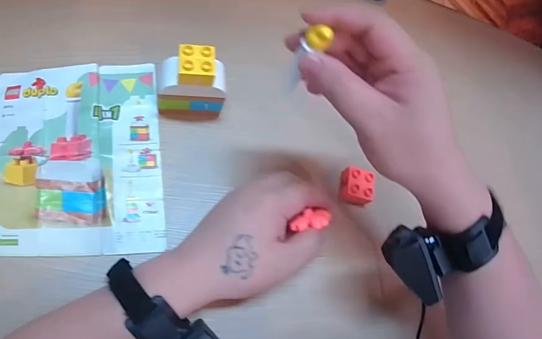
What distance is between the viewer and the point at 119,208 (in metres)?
0.323

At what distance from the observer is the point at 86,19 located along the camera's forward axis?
1.252 ft

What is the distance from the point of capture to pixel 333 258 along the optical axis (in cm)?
36.5

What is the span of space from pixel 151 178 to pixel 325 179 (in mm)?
175

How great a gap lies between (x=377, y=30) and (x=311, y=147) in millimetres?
211

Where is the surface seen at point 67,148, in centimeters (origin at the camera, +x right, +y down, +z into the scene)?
(-19.4, -2.2, 32.6)

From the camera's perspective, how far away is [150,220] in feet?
1.081

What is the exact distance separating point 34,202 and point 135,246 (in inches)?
4.21

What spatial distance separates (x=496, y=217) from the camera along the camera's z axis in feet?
0.794

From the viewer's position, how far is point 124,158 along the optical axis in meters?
0.340

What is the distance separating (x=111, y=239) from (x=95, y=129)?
0.110 metres

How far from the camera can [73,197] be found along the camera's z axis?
0.313 m

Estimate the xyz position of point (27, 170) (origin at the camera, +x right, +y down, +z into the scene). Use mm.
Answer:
(-228, 0, 306)

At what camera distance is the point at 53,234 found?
298mm

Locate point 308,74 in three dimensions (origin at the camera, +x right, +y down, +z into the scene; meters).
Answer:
(0.025, -0.058, 0.230)

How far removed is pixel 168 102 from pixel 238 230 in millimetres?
153

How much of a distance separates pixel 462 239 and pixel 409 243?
0.041 m

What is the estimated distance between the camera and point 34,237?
29.0 cm
